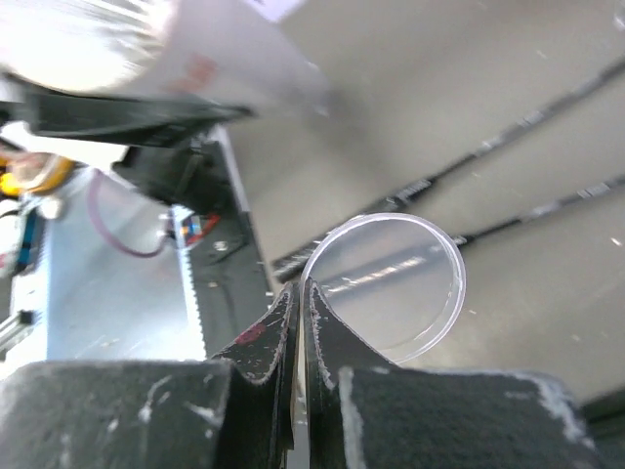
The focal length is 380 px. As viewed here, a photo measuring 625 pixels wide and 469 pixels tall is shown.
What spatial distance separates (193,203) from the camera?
19.99 inches

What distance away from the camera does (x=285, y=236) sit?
0.478m

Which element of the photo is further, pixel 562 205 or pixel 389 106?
pixel 389 106

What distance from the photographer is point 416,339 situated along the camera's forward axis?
6.56 inches

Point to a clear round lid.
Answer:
(386, 283)

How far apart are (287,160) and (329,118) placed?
0.078 m

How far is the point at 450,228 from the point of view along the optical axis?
0.377 meters

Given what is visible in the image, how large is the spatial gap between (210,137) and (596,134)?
50.4 cm

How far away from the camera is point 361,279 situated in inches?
6.70

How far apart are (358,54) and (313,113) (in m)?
0.100

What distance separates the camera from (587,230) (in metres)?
0.318

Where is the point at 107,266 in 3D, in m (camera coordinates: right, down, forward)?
(-0.349, 0.049, 0.649)

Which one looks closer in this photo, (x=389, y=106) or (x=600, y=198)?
(x=600, y=198)

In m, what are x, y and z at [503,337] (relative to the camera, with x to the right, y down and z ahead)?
(0.163, 0.085, 0.325)

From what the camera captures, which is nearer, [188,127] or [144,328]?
[188,127]

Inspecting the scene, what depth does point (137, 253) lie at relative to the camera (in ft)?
2.023

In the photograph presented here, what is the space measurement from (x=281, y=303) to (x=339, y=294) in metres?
0.055

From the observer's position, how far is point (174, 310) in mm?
533
